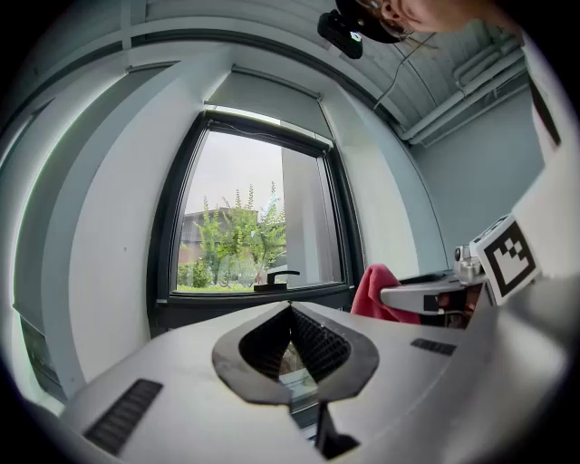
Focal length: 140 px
1. The surface at x=323, y=189 is how far from the surface at x=180, y=198? Measure in millimetres.
668
2. The surface at x=362, y=206 is how far from the surface at x=297, y=129? Measure in millimetres.
552
3. The surface at x=301, y=331 is how far from the surface at x=214, y=303? Measure in millimetres.
347
4. Quick one: depth of the surface at x=362, y=206? Measure in millimetres.
593
5. Quick one: depth of the surface at x=214, y=303? Measure in millimetres.
329
